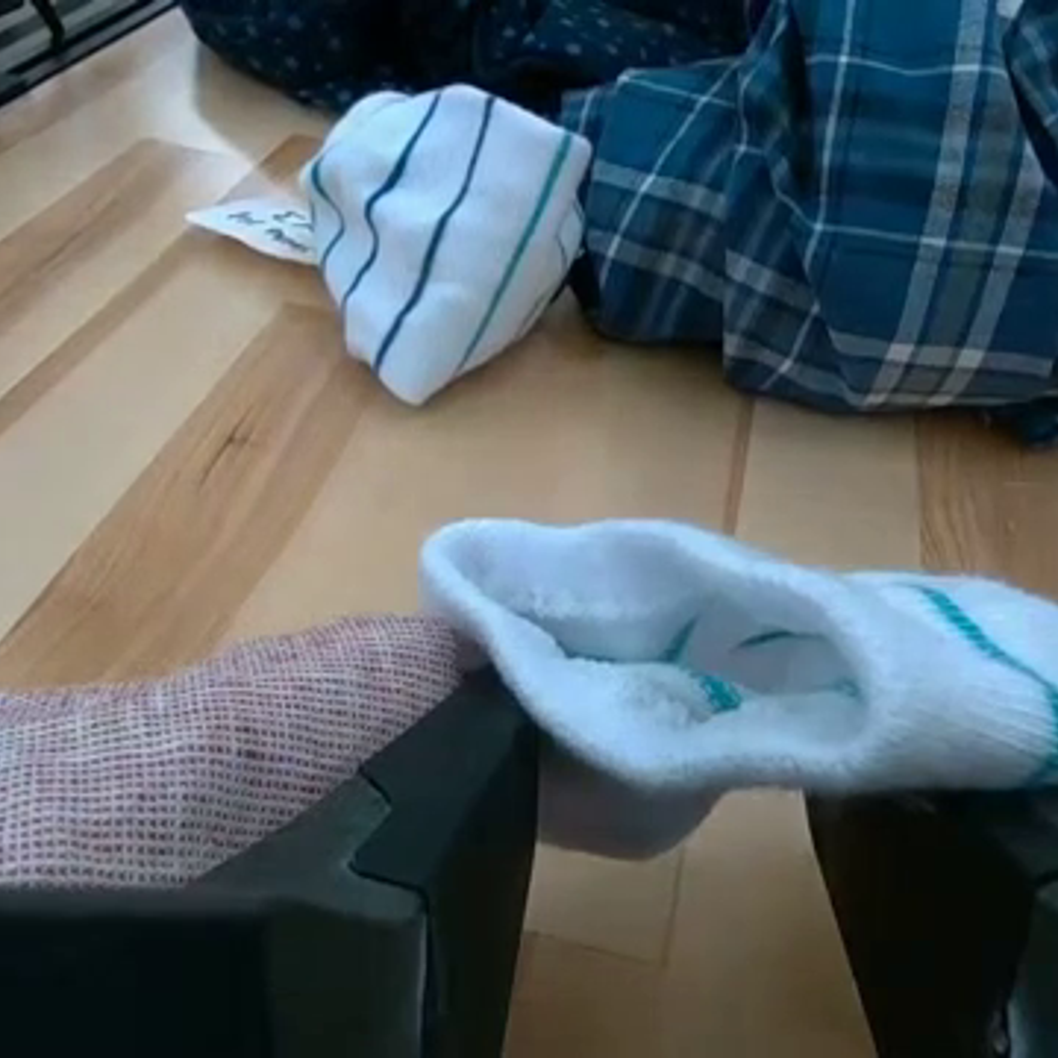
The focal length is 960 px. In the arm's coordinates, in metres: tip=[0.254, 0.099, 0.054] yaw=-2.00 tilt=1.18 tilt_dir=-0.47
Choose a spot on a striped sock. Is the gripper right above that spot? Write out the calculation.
Striped sock: at (653, 706)
Going straight down, the gripper lands at: (662, 697)
Offset right in the image ≈ -0.004 m
Offset up in the image ≈ -0.014 m
Image right, in the arm's axes = (cos(yaw), sin(yaw)) = (cos(-2.00), sin(-2.00)) = (-0.416, -0.909)
Image up, in the arm's axes = (-sin(yaw), cos(yaw)) = (0.909, -0.416)
Move = offset right × image right + offset up × image up = -0.004 × (-0.416, -0.909) + (-0.014) × (0.909, -0.416) = (-0.011, 0.009) m
Goal = tip + move = (0.254, 0.099) + (-0.011, 0.009) = (0.243, 0.108) m
Length of the move = √((-0.011)² + 0.009²) = 0.014 m
Lined up (within 0.02 m)? 0.014 < 0.02, so yes
